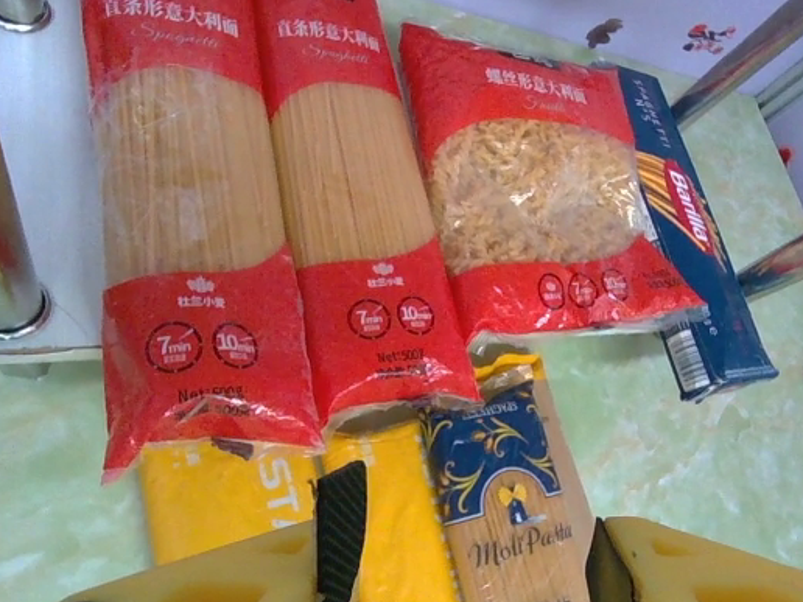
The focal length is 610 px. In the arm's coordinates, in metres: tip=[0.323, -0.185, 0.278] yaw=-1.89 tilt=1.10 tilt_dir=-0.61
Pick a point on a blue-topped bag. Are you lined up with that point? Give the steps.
Blue-topped bag: pixel (511, 551)
Spot straight below the gripper: (243, 590)
Offset right in the image ≈ 0.144 m
Offset up in the image ≈ 0.031 m
Image right, in the arm's axes = (cos(yaw), sin(yaw)) = (cos(-1.89), sin(-1.89)) = (-0.314, -0.949)
Image up, in the arm's axes = (-sin(yaw), cos(yaw)) = (0.949, -0.314)
Move = offset right × image right + offset up × image up = 0.144 × (-0.314, -0.949) + 0.031 × (0.949, -0.314) = (-0.016, -0.146) m
New position = tip + move = (0.323, -0.185) + (-0.016, -0.146) = (0.307, -0.331) m
Length of the move = √((-0.016)² + (-0.146)²) = 0.147 m
Lined up (within 0.02 m)? 0.147 ≥ 0.02, so no
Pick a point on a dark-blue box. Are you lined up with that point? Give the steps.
Dark-blue box: pixel (697, 240)
Spot straight below the gripper: (243, 590)
Offset right in the image ≈ 0.261 m
Offset up in the image ≈ 0.242 m
Image right, in the arm's axes = (cos(yaw), sin(yaw)) = (cos(-1.89), sin(-1.89)) = (-0.314, -0.949)
Image up, in the arm's axes = (-sin(yaw), cos(yaw)) = (0.949, -0.314)
Move = offset right × image right + offset up × image up = 0.261 × (-0.314, -0.949) + 0.242 × (0.949, -0.314) = (0.148, -0.324) m
New position = tip + move = (0.323, -0.185) + (0.148, -0.324) = (0.471, -0.509) m
Length of the move = √(0.148² + (-0.324)²) = 0.356 m
Lined up (within 0.02 m)? 0.356 ≥ 0.02, so no
